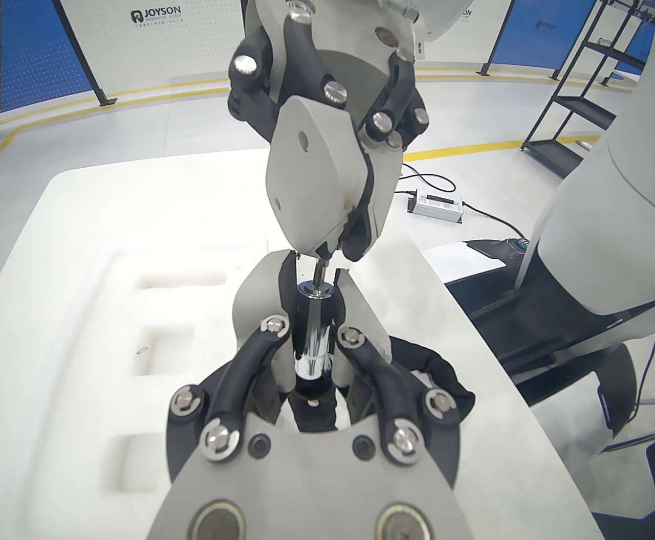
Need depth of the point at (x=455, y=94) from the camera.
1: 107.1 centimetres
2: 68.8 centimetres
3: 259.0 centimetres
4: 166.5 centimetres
3
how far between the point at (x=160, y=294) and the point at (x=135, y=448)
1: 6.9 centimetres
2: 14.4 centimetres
2
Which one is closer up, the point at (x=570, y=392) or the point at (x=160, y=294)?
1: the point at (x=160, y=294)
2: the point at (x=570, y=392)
1
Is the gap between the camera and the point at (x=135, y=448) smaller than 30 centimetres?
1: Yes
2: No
1
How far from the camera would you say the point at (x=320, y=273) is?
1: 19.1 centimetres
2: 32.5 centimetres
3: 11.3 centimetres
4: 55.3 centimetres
3
